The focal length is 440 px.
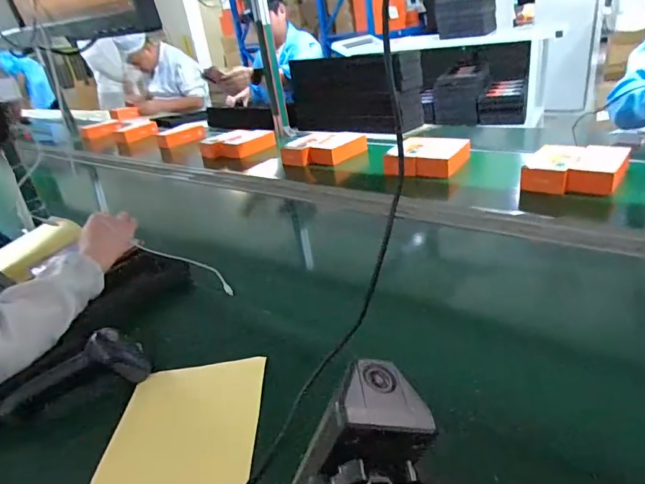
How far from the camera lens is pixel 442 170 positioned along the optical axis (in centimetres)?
114.2

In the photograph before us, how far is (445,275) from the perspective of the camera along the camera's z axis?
3.136ft

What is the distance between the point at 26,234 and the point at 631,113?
5.121 ft

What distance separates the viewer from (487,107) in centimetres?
217.0

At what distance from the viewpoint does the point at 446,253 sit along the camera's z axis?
0.93m

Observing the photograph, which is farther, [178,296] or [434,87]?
[434,87]

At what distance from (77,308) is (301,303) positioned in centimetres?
53.1

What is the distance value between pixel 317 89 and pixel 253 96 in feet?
1.92

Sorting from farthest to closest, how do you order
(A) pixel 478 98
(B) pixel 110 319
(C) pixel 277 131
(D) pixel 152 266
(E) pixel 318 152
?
(A) pixel 478 98 → (C) pixel 277 131 → (E) pixel 318 152 → (D) pixel 152 266 → (B) pixel 110 319

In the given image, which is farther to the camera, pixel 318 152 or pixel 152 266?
pixel 318 152

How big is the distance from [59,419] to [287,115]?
136.7cm

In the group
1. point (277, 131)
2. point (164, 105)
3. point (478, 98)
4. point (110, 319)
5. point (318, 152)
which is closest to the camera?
point (110, 319)

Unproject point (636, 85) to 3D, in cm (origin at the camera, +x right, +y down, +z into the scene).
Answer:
(82.6, -41.1, 110.0)

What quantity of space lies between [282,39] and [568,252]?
5.374 feet

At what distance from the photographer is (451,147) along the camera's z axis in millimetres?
1228

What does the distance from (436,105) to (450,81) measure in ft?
0.44

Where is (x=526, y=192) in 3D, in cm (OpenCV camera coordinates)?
(49.2, -11.9, 102.6)

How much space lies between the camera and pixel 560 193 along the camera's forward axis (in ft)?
3.21

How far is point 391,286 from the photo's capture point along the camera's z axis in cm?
99.6

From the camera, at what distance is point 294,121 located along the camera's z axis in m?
1.79

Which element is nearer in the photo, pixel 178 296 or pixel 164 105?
pixel 178 296

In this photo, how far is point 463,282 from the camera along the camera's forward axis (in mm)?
951

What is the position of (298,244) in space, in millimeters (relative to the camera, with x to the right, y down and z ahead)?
(-108, 13, 2063)
